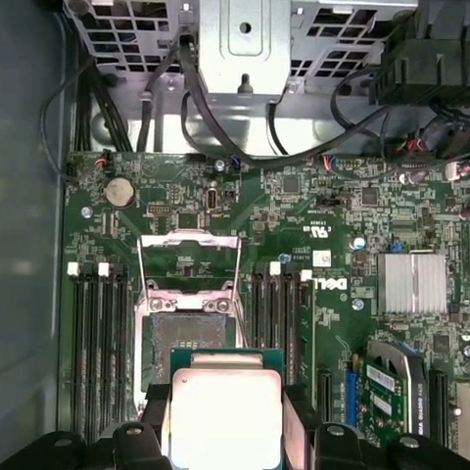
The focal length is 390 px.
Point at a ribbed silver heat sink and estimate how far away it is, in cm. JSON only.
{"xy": [411, 284], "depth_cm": 26.8}
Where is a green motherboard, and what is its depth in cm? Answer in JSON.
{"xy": [323, 225], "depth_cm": 28.1}
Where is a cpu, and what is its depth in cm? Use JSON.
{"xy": [224, 412], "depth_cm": 14.6}
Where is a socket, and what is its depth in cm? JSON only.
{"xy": [187, 334], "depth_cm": 27.1}
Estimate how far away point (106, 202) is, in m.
0.277
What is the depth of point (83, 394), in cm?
26.8
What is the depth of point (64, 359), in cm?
27.0
